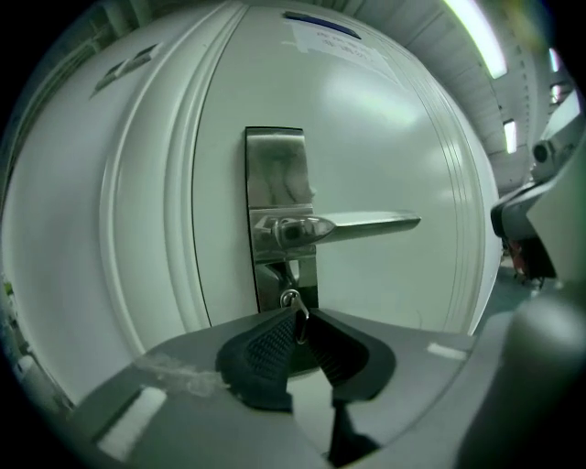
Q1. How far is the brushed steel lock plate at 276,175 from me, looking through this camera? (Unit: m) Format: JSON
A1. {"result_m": 0.139}

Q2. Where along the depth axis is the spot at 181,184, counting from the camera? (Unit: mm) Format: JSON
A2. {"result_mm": 115}

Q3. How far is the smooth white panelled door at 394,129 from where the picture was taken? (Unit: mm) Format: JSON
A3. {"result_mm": 183}

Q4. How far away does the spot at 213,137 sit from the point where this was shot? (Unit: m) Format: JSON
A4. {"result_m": 0.125}

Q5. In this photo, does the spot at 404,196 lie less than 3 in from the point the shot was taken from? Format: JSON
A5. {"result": false}

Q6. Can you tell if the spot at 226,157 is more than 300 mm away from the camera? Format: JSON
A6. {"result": false}

